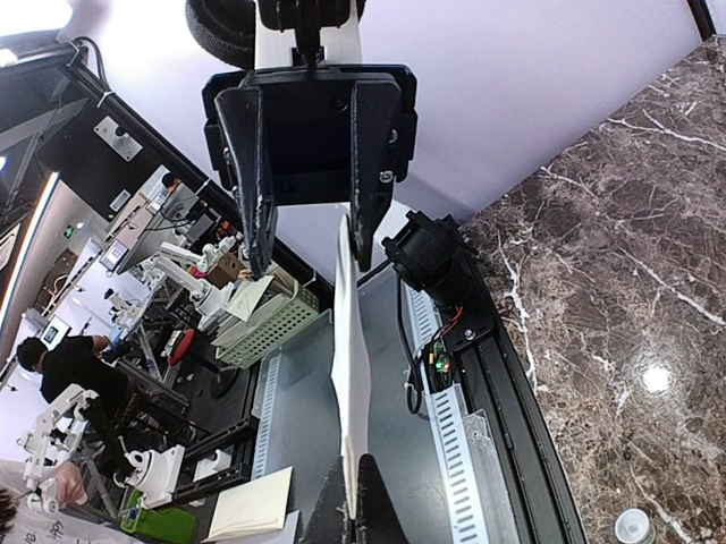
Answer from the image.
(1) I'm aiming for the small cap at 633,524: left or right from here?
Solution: right
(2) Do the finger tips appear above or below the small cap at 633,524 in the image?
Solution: above
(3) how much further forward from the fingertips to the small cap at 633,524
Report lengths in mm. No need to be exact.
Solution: 19
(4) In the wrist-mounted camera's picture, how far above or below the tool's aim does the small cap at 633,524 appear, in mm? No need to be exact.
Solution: down 128
